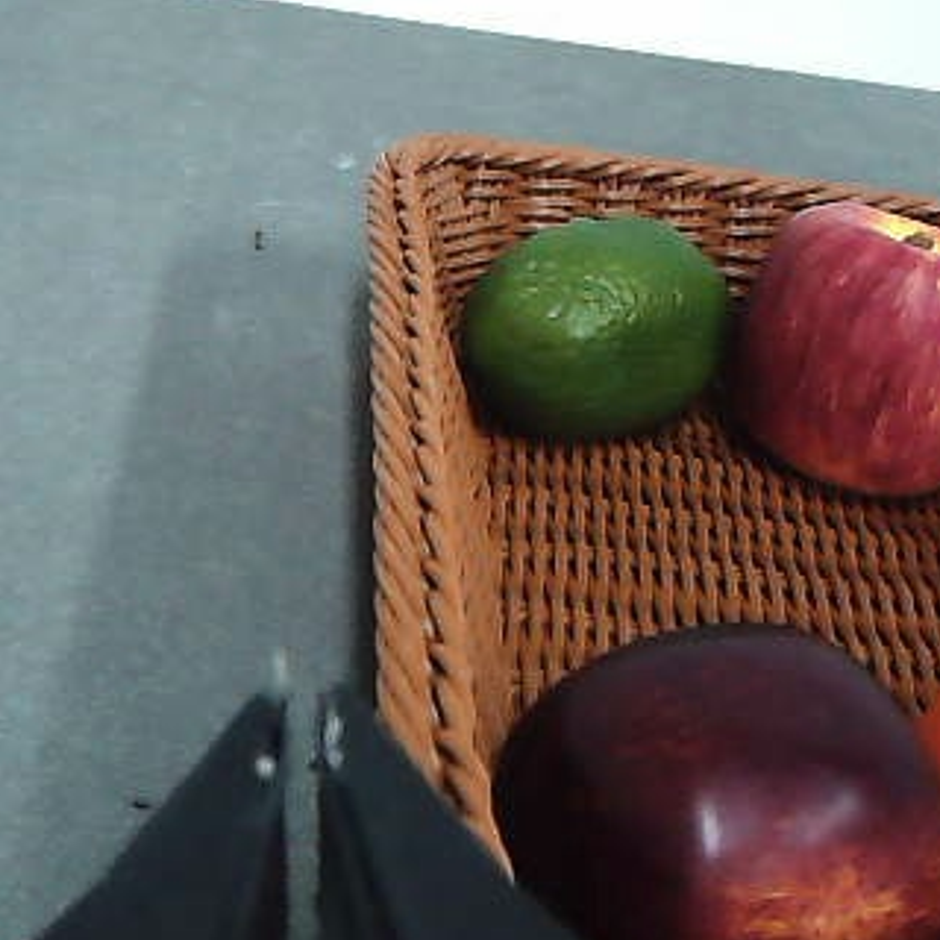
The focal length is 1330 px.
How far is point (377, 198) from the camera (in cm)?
35.8
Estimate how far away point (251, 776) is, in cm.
10.7
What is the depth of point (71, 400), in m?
0.376
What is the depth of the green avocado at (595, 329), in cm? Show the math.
Actual span ≈ 5.8 cm
Endpoints: (578, 218), (612, 435)
Apparent span = sqrt((612 - 578)^2 + (435 - 218)^2) = 220 px
Depth = focal length * actual span / apparent span = 1330 * 5.8 / 220 = 35.1 cm
